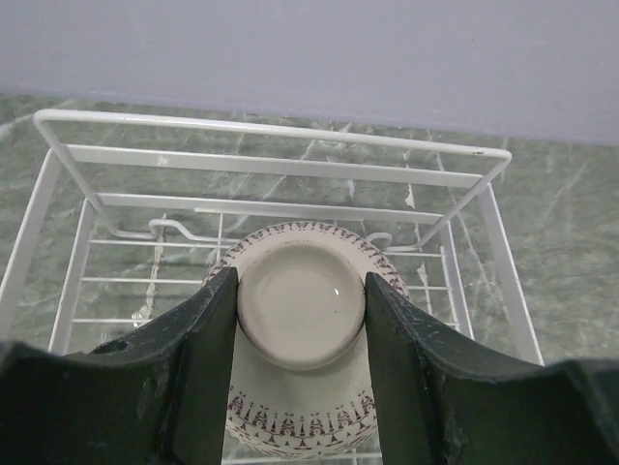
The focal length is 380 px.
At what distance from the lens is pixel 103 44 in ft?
1.012

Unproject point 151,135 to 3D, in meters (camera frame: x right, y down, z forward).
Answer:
(-0.145, -0.092, 0.347)

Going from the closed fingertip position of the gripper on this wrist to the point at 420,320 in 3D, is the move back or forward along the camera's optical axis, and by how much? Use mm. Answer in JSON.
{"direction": "back", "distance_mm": 53}

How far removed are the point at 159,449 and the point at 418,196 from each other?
13.01 inches

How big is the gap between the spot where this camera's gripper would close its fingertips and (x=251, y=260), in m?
0.033

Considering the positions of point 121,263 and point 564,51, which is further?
point 564,51

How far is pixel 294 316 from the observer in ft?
0.455

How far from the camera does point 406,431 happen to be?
89mm

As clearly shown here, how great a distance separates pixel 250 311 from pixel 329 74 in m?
0.270

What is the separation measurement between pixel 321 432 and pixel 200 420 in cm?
6.3

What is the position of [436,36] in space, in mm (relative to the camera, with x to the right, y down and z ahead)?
(105, -162, 307)

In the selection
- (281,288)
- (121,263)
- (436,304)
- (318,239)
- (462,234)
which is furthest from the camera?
(462,234)

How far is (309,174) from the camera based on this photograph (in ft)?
0.772

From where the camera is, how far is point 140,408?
6.1 cm

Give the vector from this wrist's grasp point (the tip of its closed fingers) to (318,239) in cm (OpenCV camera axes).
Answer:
(0.3, -1.7, 2.0)

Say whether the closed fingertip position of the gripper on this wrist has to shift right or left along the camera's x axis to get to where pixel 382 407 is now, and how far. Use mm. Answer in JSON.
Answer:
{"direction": "right", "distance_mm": 22}

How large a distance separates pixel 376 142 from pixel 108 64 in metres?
0.267

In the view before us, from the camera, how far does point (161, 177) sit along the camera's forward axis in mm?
330

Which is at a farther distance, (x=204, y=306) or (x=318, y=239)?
(x=318, y=239)

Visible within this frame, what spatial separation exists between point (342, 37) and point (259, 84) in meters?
0.088

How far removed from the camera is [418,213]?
28.7 cm

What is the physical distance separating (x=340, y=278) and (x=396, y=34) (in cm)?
24.8

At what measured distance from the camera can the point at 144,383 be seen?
0.204 ft

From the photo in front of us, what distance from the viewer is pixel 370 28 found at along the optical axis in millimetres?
299

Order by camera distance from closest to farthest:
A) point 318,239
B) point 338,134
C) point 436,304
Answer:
point 318,239 → point 338,134 → point 436,304

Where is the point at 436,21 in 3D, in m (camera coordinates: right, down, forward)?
(0.101, -0.167, 0.295)
